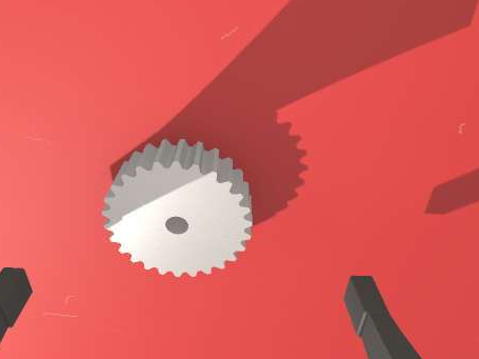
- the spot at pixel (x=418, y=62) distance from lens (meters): 0.103
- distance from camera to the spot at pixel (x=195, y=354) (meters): 0.185
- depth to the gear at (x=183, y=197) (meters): 0.111
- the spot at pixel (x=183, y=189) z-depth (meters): 0.109
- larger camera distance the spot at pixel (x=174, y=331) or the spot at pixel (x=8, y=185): spot at pixel (x=174, y=331)
